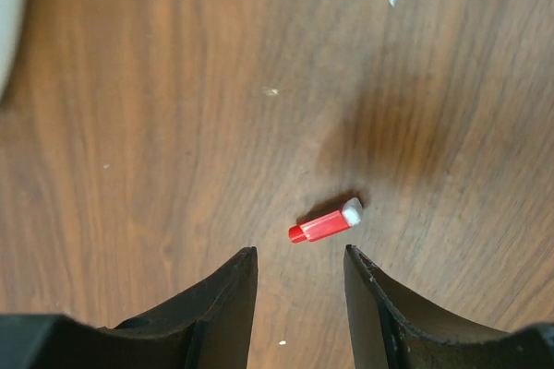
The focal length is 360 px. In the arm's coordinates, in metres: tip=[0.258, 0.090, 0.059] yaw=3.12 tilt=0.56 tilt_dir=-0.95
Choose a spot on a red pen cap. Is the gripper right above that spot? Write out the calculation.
Red pen cap: pixel (323, 224)
Spot straight below the gripper: (323, 222)
Gap right in the picture ≈ 0.000 m
Gap up in the picture ≈ -0.001 m
Picture right, in the arm's axes = (cos(yaw), sin(yaw)) = (cos(3.12), sin(3.12)) = (-1.000, 0.022)
Picture up, in the arm's axes = (-sin(yaw), cos(yaw)) = (-0.022, -1.000)
Move = gap right × picture right + gap up × picture up = 0.000 × (-1.000, 0.022) + (-0.001) × (-0.022, -1.000) = (0.000, 0.001) m
Goal = tip + move = (0.258, 0.090) + (0.000, 0.001) = (0.258, 0.091) m
Distance to move = √(0.000² + 0.001²) = 0.001 m
Lined up (within 0.02 m)? 0.001 < 0.02, so yes
